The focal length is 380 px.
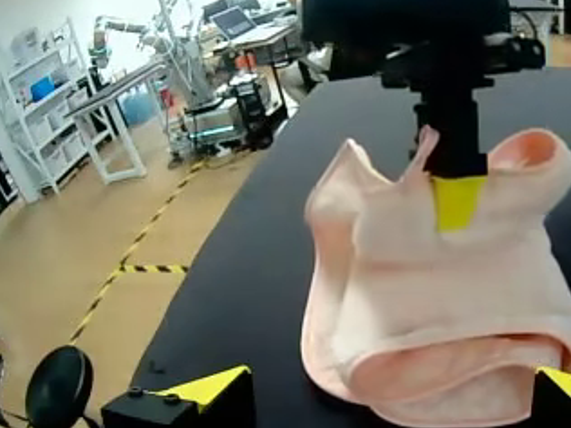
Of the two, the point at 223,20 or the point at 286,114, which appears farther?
the point at 286,114

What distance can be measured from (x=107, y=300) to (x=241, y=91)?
1.580m

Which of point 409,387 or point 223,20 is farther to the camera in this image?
point 223,20

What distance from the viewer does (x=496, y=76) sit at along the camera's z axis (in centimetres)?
65.9

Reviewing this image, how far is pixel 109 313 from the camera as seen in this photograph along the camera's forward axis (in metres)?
1.677

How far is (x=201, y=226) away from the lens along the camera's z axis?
1986 millimetres

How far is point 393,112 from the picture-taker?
24.74 inches

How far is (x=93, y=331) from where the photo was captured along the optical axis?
1611mm

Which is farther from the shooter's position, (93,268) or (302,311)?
(93,268)

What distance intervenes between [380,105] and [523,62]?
0.542 m

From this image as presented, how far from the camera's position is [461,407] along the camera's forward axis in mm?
204

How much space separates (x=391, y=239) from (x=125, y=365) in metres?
1.496

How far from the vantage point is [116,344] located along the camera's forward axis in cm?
150.1

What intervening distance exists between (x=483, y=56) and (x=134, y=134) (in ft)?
13.788

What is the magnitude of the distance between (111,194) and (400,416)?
2.988 metres

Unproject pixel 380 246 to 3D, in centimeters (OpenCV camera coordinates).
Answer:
(5.6, 1.9, 22.1)

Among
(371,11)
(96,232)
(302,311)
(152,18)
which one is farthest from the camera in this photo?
(152,18)

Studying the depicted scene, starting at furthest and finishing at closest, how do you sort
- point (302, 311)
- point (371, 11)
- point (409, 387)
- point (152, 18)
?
point (152, 18) > point (302, 311) > point (409, 387) > point (371, 11)

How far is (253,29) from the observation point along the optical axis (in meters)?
2.328

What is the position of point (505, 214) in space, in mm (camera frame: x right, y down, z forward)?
(129, -1, 201)

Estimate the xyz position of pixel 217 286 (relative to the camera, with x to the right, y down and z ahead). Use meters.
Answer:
(-0.076, 0.076, 0.408)

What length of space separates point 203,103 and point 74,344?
1.778 m

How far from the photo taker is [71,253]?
90.33 inches
